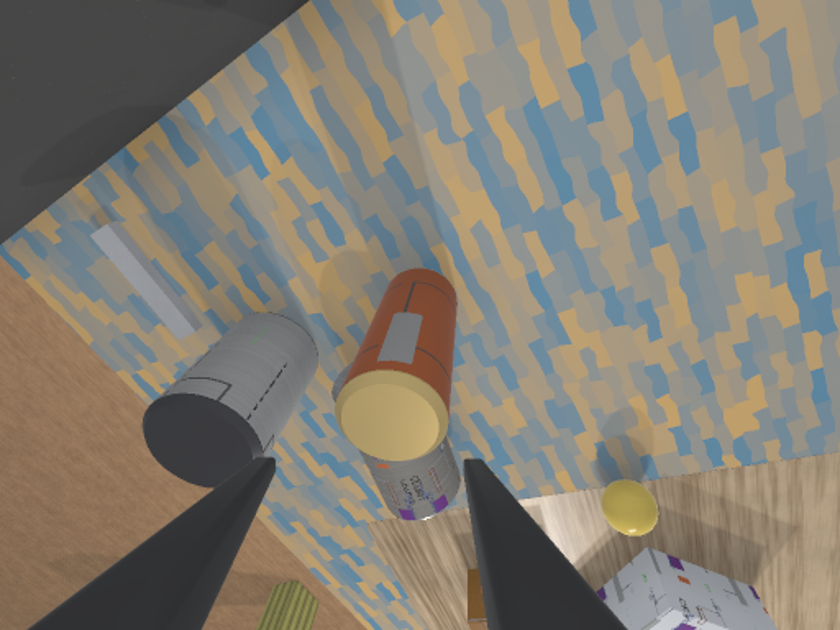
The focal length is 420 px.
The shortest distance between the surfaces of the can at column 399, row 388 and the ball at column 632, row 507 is 0.20 m.
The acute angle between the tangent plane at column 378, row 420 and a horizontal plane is 0°.
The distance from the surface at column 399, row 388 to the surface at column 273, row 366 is 0.13 m.
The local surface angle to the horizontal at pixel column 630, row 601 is 90°.
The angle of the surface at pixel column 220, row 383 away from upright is 0°.
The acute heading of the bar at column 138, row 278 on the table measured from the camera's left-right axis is 62°.
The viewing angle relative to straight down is 28°.
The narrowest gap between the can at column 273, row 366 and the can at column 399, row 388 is 0.07 m.
